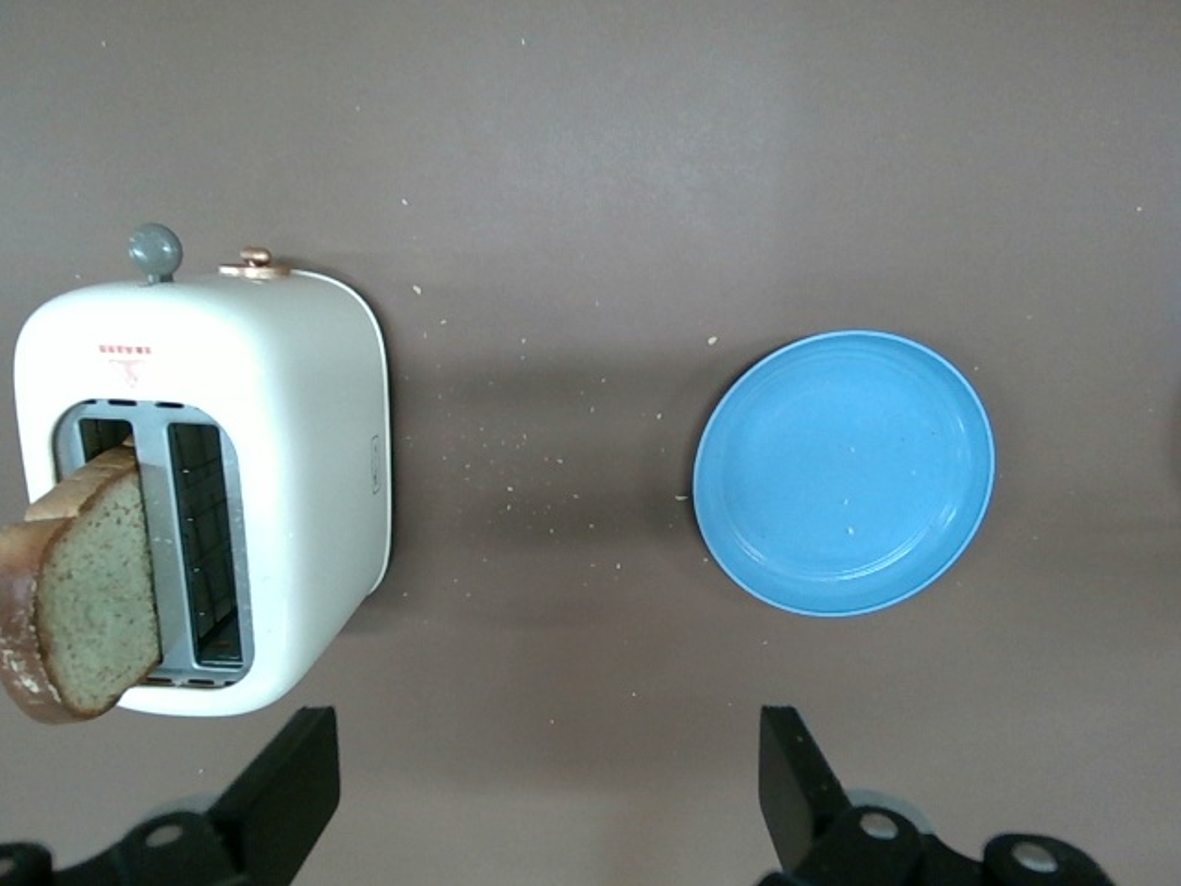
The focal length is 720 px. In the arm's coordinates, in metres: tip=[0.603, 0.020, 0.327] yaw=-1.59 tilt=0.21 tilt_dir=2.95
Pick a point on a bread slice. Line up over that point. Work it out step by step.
Bread slice: pixel (80, 626)
Spot straight below the gripper: (598, 398)
Offset right in the image ≈ -0.218 m
Offset up in the image ≈ -0.051 m
Image right, in the arm's axes = (cos(yaw), sin(yaw)) = (cos(-1.59), sin(-1.59)) = (-0.019, -1.000)
Image up, in the arm's axes = (-sin(yaw), cos(yaw)) = (1.000, -0.019)
Move = offset right × image right + offset up × image up = -0.218 × (-0.019, -1.000) + (-0.051) × (1.000, -0.019) = (-0.047, 0.219) m
Goal = tip + move = (0.603, 0.020) + (-0.047, 0.219) = (0.556, 0.239) m
Distance to move = √((-0.047)² + 0.219²) = 0.224 m
Lined up before moving (within 0.02 m)? 0.224 ≥ 0.02, so no
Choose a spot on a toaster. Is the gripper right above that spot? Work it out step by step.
Toaster: pixel (244, 373)
Spot straight below the gripper: (598, 398)
Offset right in the image ≈ -0.155 m
Offset up in the image ≈ 0.049 m
Image right, in the arm's axes = (cos(yaw), sin(yaw)) = (cos(-1.59), sin(-1.59)) = (-0.019, -1.000)
Image up, in the arm's axes = (-sin(yaw), cos(yaw)) = (1.000, -0.019)
Move = offset right × image right + offset up × image up = -0.155 × (-0.019, -1.000) + 0.049 × (1.000, -0.019) = (0.052, 0.154) m
Goal = tip + move = (0.603, 0.020) + (0.052, 0.154) = (0.655, 0.174) m
Distance to move = √(0.052² + 0.154²) = 0.163 m
Lined up (within 0.02 m)? 0.163 ≥ 0.02, so no
